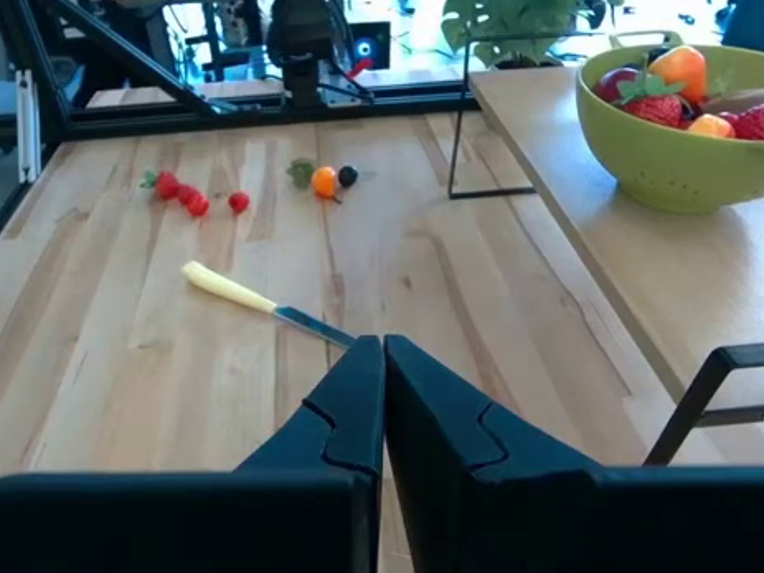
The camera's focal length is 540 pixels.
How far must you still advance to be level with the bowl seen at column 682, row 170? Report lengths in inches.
roughly 7.7 in
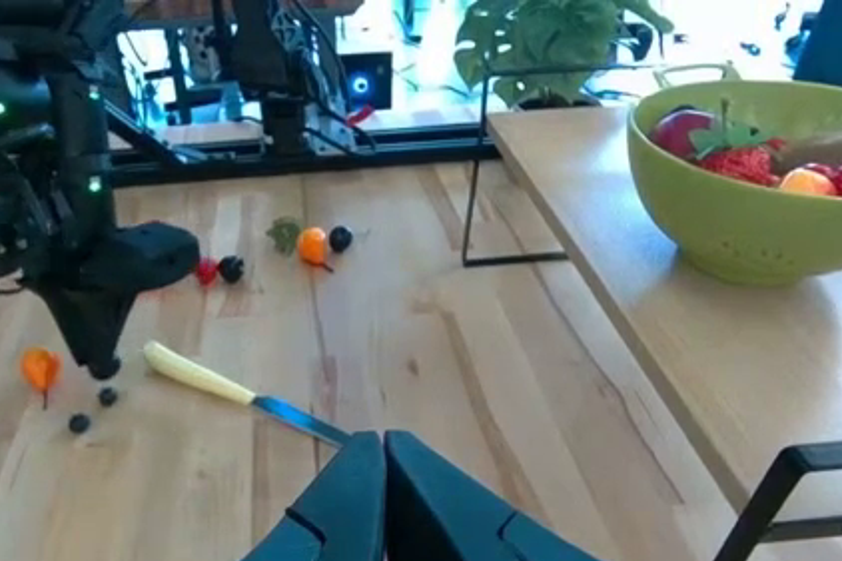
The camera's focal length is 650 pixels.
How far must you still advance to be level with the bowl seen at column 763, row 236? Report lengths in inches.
roughly 7.5 in
